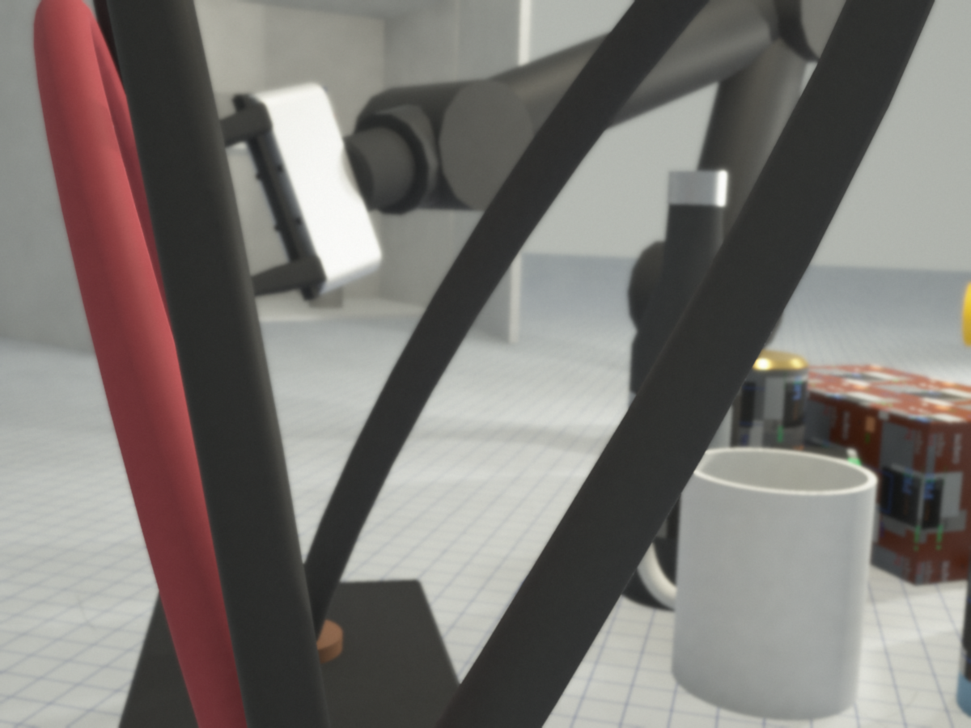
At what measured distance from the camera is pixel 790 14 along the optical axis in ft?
3.026

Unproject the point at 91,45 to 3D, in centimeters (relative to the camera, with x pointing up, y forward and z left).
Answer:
(5.9, 19.9, 7.3)

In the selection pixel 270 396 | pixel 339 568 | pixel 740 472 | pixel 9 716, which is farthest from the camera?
pixel 740 472

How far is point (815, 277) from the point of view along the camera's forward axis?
385.2 centimetres

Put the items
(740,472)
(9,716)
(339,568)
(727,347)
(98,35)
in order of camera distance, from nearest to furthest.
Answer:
(727,347) < (98,35) < (339,568) < (9,716) < (740,472)

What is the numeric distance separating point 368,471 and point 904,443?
1.433 ft

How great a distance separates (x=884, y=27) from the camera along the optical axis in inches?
5.98

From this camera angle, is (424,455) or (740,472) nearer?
(740,472)

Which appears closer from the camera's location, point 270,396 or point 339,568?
point 270,396

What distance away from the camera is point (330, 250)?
68.6 centimetres

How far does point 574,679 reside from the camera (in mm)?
484

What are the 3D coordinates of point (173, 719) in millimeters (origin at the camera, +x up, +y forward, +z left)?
(-99, 298, 87)

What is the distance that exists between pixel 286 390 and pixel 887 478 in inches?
28.71

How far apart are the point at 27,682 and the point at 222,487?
40.7 cm

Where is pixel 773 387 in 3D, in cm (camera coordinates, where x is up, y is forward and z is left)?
(-1.5, 65.4, -17.6)

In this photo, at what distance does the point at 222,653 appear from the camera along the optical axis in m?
0.132

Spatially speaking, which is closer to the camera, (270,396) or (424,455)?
(270,396)

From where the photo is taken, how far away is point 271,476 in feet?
0.381

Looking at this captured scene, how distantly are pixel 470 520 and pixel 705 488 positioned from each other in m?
0.291

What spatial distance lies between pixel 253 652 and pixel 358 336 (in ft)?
5.254

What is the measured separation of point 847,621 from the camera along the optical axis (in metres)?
0.452

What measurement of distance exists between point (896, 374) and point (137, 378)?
0.738 meters

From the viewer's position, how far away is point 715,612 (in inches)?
17.98
